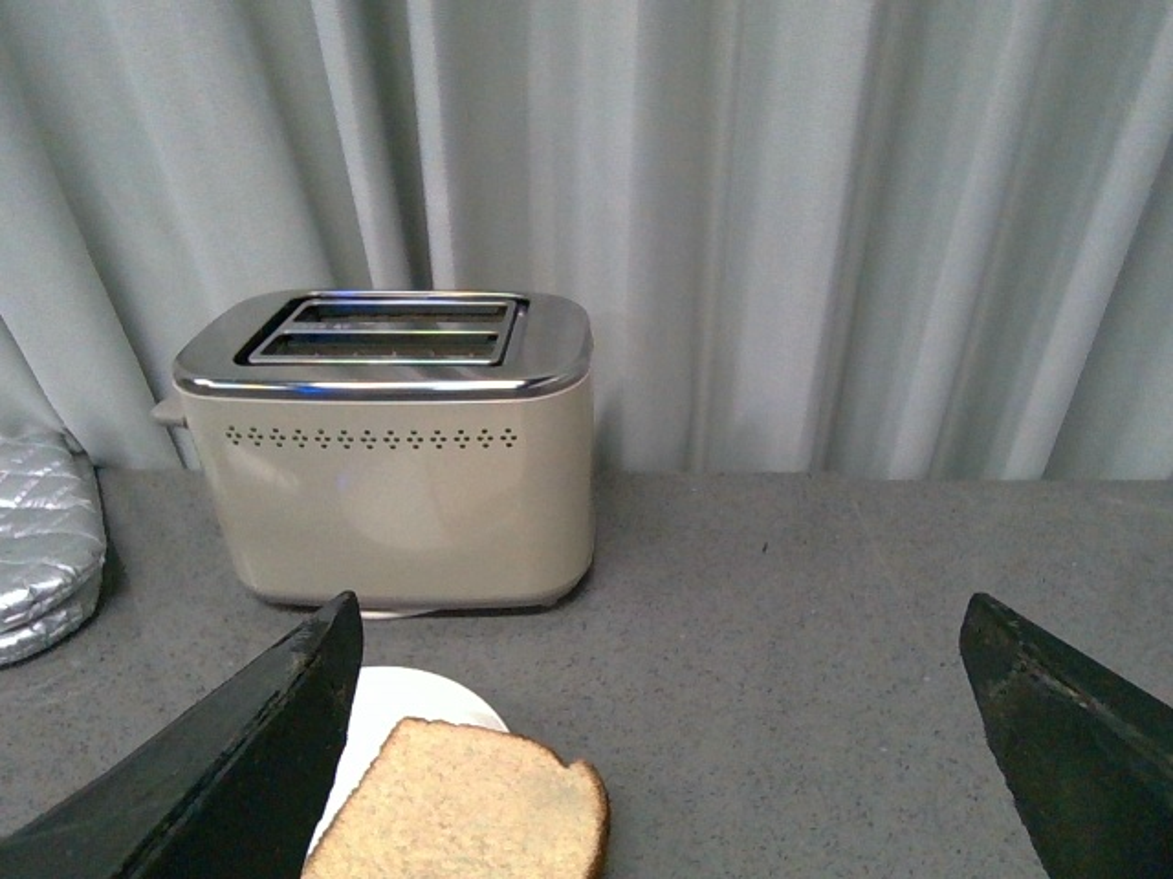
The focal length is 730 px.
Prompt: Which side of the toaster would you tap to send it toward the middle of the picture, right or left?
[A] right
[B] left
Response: [B] left

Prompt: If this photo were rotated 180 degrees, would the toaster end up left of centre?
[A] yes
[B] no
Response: [B] no

